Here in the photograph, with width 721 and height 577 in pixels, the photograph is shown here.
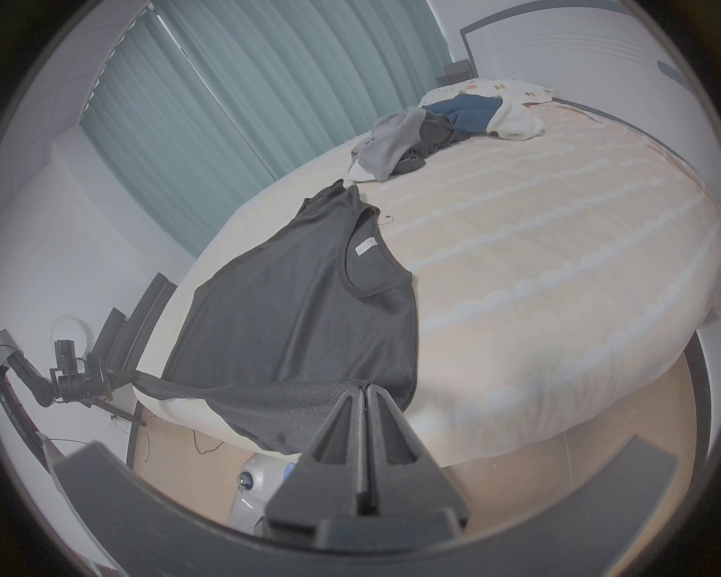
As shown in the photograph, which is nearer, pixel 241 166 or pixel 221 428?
pixel 221 428

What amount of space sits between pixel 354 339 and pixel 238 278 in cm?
36.1

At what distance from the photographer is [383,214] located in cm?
30.2

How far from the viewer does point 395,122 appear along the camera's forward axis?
1.119ft

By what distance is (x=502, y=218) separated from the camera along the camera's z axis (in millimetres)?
195

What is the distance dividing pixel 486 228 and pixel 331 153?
1.029 meters

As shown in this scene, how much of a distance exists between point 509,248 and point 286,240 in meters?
0.394

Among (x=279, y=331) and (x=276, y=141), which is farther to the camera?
(x=276, y=141)

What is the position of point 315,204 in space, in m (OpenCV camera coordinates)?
(-0.100, -0.187, 0.408)

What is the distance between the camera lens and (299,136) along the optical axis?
1.249 m

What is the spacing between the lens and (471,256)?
0.186m

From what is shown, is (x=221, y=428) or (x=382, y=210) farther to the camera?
(x=382, y=210)

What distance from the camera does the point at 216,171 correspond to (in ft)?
4.458

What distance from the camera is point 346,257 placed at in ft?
0.895

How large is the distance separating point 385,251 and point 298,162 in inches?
64.43

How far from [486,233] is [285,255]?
33.2 cm

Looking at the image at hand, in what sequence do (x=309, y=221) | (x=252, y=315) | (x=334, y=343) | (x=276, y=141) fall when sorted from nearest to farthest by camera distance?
(x=334, y=343) → (x=252, y=315) → (x=309, y=221) → (x=276, y=141)

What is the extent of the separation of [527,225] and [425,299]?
15.1 centimetres

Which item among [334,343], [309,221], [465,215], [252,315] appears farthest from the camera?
[309,221]

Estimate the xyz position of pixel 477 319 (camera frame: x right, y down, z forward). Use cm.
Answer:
(9.8, 2.6, 14.7)

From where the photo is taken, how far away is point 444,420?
0.391 feet

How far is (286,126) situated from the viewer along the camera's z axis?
3.848 ft

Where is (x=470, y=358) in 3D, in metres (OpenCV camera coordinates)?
(0.085, 0.054, 0.133)
